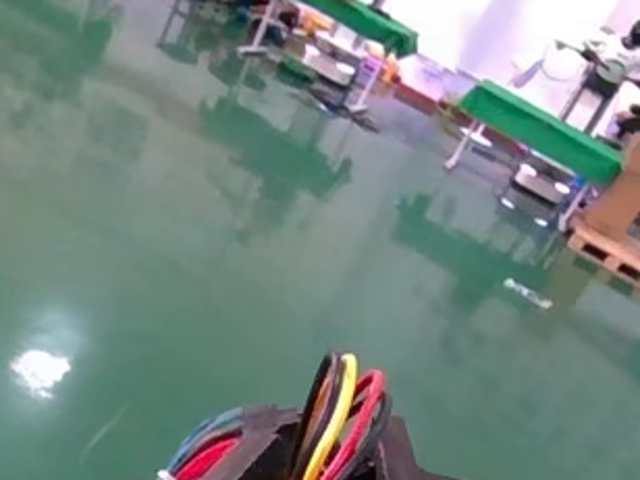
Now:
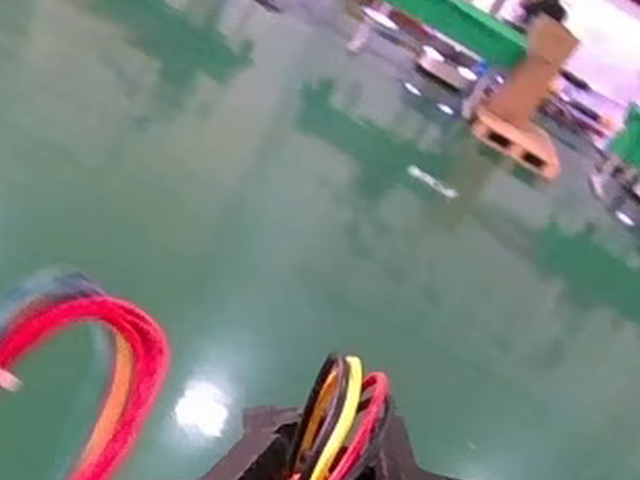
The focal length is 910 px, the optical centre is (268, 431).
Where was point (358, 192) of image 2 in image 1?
[453, 302]
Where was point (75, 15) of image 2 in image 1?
[185, 137]
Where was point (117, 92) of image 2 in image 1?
[223, 209]
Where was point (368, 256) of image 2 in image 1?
[464, 365]
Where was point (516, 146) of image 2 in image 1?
[612, 258]
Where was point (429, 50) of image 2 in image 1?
[524, 167]
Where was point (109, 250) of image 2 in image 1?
[212, 357]
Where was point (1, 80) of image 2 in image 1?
[117, 199]
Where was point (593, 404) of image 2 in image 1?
out of view
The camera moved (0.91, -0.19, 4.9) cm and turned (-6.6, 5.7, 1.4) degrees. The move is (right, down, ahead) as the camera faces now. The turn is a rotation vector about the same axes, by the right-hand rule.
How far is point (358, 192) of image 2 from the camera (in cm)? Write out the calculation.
Same point in image 1: (453, 302)
Lens distortion: small
Corrected for the turn = (453, 302) rotated by (6.6, -5.7, -1.4) degrees = (359, 192)
Disparity in x = 359 - 358 = 1 px, too small to triangulate
Depth by eye: about 409.1 cm
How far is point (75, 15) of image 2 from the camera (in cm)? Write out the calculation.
Same point in image 1: (185, 137)
Lens distortion: small
Corrected for the turn = (185, 137) rotated by (6.6, -5.7, -1.4) degrees = (77, 14)
Disparity in x = 77 - 75 = 2 px, too small to triangulate
Depth by eye: about 412.7 cm
